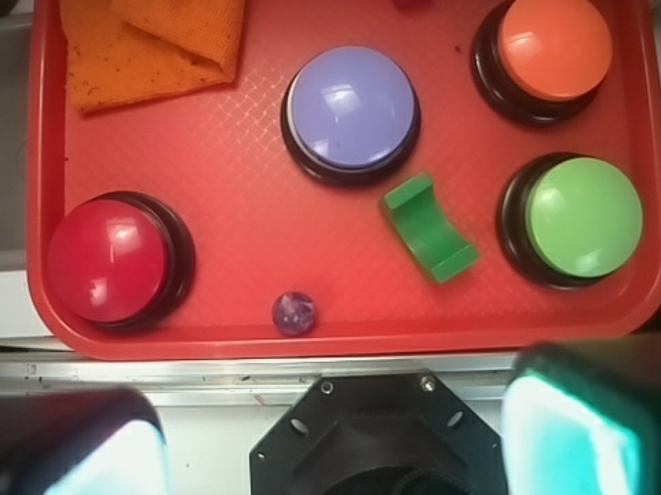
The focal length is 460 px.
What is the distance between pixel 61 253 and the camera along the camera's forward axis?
256 millimetres

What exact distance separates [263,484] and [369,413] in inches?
2.88

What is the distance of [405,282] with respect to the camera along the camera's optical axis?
283 mm

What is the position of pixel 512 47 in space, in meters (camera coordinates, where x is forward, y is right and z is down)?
(0.257, 0.106, -0.116)

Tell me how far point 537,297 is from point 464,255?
68 mm

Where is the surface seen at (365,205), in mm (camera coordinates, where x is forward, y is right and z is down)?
(286, 22, -26)

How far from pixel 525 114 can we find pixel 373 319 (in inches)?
6.27

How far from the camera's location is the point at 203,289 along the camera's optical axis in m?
0.284

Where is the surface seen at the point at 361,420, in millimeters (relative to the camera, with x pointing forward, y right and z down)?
(251, 17, 96)

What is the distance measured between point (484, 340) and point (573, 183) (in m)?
0.105

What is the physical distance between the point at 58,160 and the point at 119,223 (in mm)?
76

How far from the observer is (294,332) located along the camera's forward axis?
26.4 centimetres

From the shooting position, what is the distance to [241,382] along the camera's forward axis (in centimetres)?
27.2

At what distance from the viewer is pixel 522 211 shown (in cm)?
26.1

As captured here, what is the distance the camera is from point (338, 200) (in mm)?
286

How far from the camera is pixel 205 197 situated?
0.287 meters

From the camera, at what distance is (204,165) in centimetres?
28.8

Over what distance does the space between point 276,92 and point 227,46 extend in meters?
0.040
